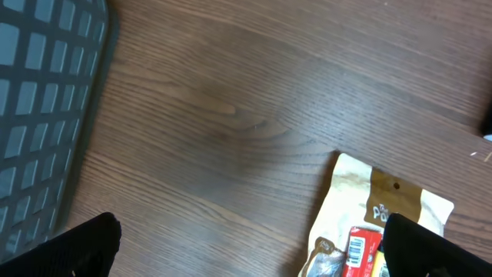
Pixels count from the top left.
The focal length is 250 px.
Query: Is the basket at column 38, row 115 on the gripper's right or left side?
Result: left
Query: Is the basket at column 38, row 115 still farther away than 0.07 meters along the line the tool tip is pointing? Answer yes or no.
Result: Yes
